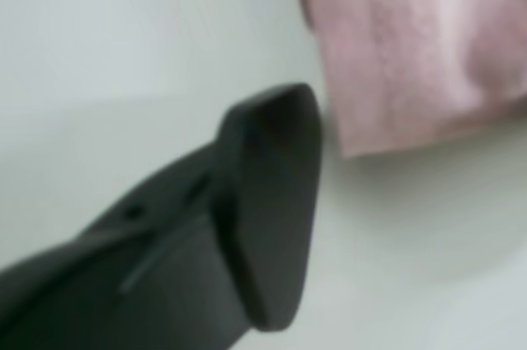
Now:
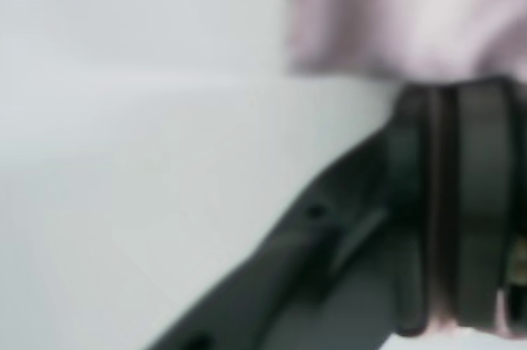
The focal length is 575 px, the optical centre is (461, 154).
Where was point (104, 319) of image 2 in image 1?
out of view
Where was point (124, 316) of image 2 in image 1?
[3, 51]
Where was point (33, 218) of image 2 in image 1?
out of view
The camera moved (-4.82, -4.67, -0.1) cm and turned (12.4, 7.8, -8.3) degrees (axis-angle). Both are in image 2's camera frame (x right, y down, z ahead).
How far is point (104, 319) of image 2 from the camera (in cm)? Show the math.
Same point in image 1: out of view, so can't triangulate
Depth by eye ≈ 11.9 cm
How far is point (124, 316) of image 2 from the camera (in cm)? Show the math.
Same point in image 1: (3, 51)
Lens distortion: small
Corrected for the turn = (3, 51) rotated by (-12.4, -7.8, 8.3) degrees = (-111, 94)
Shift in x = -111 − 124 = -235 px
Pixels from centre = -111 − 461 = -572 px
Depth = (focal length × move right − pixels from centre × move ahead) / shift = (575 × (-4.82) − (-572) × (-0.1)) / (-235) = (-2771.5 − 57.2) / (-235) = -2828.7 / (-235) = 12.0 cm
